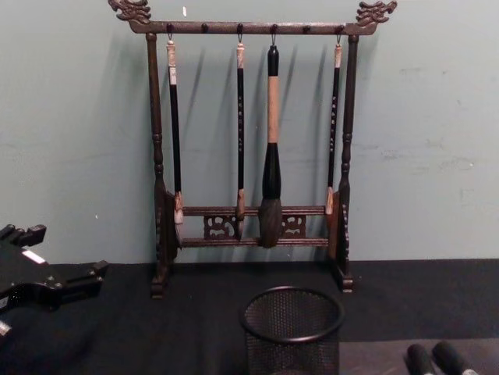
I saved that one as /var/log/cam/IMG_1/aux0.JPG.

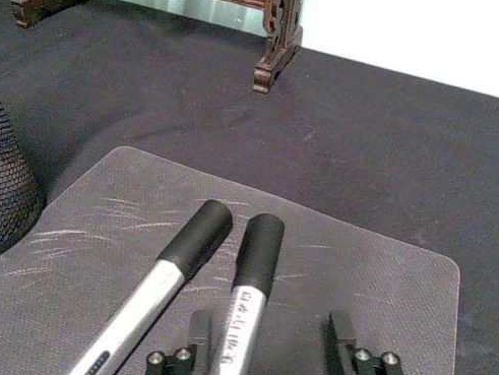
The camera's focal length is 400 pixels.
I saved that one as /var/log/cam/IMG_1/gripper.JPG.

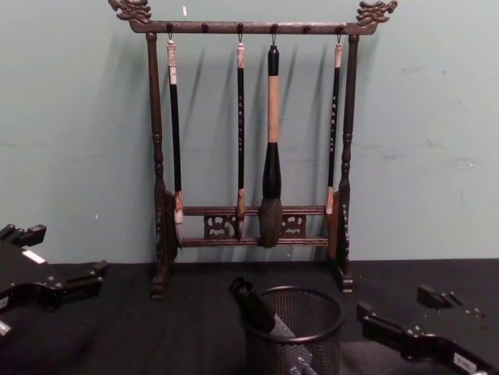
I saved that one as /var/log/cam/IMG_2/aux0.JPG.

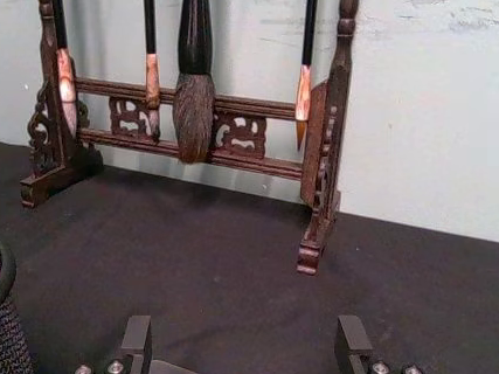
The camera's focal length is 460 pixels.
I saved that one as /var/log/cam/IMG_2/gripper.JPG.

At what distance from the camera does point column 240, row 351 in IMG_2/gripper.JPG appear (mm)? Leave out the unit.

255

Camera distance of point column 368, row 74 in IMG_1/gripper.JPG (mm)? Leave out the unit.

372

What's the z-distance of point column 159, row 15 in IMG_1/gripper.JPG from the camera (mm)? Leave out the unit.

436

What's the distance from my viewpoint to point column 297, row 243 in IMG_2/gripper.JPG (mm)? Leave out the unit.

359

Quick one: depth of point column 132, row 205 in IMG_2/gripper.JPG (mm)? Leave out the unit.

407

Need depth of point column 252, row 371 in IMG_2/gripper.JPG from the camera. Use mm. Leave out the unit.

243

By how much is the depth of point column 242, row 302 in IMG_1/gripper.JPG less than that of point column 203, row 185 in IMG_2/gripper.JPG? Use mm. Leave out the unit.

271

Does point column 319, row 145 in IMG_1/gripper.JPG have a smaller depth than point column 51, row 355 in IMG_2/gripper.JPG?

No

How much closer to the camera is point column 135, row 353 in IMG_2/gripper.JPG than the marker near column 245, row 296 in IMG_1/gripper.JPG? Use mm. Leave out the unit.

35

